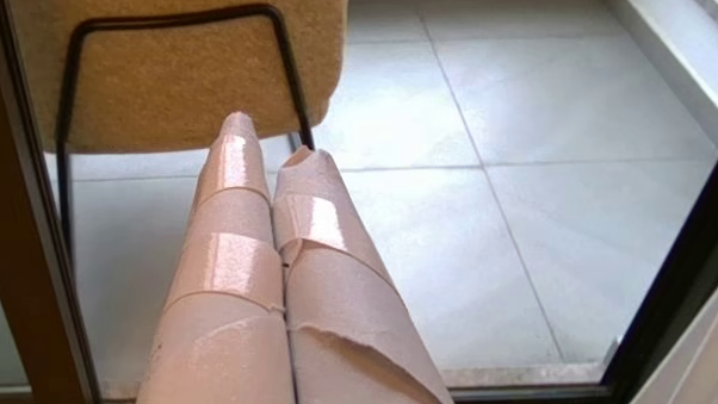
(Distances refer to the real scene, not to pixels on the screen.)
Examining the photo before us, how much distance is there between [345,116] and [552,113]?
543mm

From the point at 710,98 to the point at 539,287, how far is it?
2.556ft

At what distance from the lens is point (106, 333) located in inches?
58.61

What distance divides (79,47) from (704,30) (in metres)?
1.641

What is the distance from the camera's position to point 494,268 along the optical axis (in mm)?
1744

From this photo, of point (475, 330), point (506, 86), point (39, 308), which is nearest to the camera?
point (39, 308)

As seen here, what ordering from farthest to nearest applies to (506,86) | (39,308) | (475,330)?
1. (506,86)
2. (475,330)
3. (39,308)

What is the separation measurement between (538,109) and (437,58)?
0.333m

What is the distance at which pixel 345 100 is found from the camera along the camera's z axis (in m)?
2.162

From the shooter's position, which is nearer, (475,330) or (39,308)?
(39,308)

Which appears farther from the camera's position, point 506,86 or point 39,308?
point 506,86

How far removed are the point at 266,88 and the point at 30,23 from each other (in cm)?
41.6

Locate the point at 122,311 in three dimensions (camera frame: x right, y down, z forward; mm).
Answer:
(-491, 228, 1532)

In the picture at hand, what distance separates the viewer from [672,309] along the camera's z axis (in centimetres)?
127.1

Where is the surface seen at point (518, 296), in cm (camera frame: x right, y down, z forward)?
(32.0, 20.0, 169.1)

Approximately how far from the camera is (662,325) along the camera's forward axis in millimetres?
1298

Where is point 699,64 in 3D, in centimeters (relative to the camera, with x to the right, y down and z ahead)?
(84.9, -34.6, 218.3)

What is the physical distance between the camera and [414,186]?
1.929 metres

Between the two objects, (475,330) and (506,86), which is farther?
(506,86)

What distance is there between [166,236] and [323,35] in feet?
2.109

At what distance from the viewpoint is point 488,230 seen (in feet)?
6.015

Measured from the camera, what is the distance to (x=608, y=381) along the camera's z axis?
147.6 cm

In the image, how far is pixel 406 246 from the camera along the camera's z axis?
1773 millimetres
